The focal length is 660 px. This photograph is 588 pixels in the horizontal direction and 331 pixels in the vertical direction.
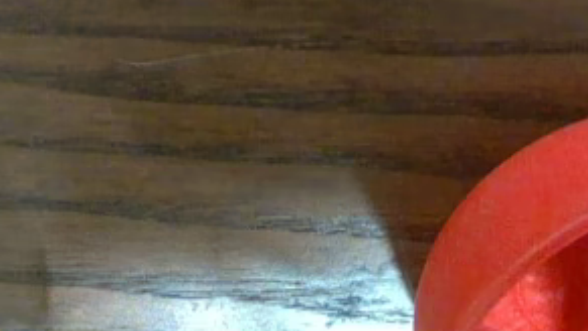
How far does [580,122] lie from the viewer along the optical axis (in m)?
0.095

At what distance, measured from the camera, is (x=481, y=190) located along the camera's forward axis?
3.77 inches

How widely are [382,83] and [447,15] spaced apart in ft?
0.043

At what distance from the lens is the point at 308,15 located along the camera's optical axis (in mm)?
92

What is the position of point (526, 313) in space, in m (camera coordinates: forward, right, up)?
(0.103, 0.037, -0.023)

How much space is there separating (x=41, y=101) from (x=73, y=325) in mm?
37

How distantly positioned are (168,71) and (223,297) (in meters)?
0.037

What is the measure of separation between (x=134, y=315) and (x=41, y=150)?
30 millimetres

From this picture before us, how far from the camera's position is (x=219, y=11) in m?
0.092

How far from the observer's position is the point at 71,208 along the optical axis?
10.2 cm

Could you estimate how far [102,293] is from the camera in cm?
10.6

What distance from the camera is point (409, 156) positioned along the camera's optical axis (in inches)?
3.86

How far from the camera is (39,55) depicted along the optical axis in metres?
0.095

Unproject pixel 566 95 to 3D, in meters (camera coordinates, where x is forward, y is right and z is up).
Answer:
(0.095, 0.040, 0.010)

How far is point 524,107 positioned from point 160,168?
2.16 inches

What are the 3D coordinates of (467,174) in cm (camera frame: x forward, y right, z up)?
(9.9, 2.6, -0.1)

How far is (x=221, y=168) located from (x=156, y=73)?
0.017m

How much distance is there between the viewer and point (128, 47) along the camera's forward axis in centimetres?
9.4
